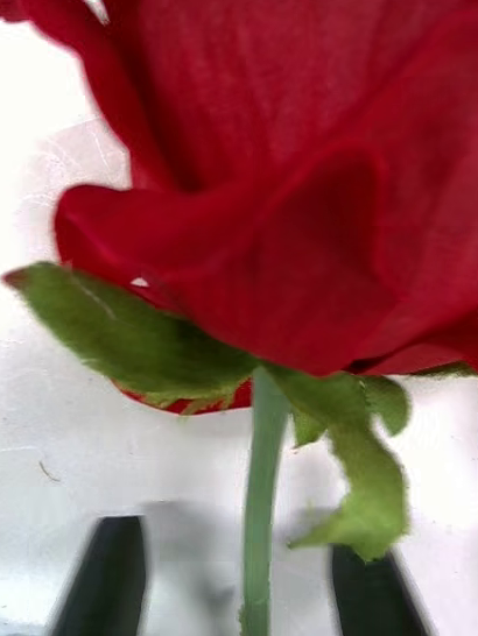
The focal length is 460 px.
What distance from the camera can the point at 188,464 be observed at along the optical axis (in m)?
0.104

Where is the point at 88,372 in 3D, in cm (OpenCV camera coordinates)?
(-3.3, 1.2, 9.9)

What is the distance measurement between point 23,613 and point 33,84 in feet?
0.401

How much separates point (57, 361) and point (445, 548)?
98 mm

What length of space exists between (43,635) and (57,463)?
0.048 meters

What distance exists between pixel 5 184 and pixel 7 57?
2.4cm

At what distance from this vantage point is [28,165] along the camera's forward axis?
0.293ft

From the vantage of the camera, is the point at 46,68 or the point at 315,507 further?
the point at 315,507

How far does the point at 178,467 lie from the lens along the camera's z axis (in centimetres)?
10.4

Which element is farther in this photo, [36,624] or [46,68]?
[36,624]

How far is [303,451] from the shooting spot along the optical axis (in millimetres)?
103

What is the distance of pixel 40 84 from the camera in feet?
0.282

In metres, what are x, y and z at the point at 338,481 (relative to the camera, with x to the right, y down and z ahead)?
(0.022, 0.037, 0.105)

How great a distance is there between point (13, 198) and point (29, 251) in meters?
0.011

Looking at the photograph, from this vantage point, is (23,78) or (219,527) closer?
(23,78)

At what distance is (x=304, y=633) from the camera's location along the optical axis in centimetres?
11.4

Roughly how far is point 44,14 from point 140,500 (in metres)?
0.096

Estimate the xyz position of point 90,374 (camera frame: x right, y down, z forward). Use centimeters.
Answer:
(-3.2, 1.2, 9.9)

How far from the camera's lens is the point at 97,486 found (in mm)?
105

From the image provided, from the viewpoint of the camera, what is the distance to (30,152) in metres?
0.089

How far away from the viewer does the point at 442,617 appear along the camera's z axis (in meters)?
0.113
